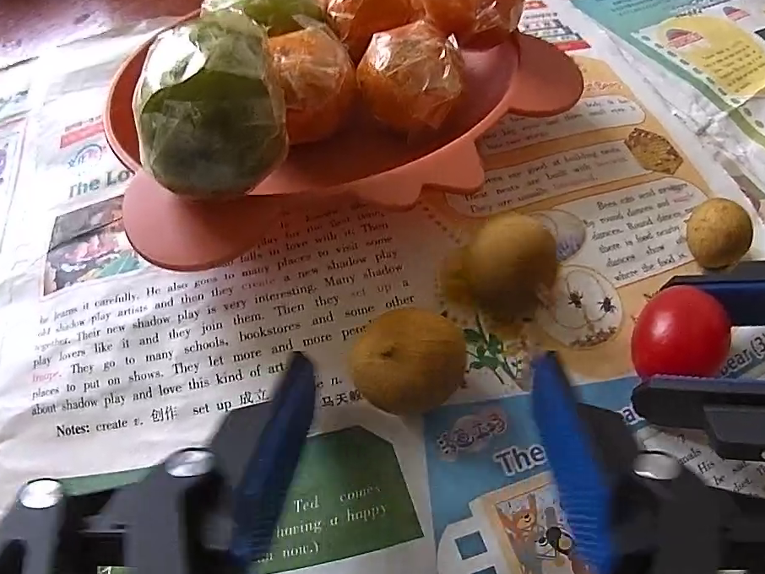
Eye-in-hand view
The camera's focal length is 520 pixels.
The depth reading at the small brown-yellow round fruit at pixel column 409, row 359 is 11.4 cm.
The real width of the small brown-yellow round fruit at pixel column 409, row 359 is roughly 2.7 cm.
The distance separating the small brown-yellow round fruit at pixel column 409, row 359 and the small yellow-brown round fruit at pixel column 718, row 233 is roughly 10.7 cm.
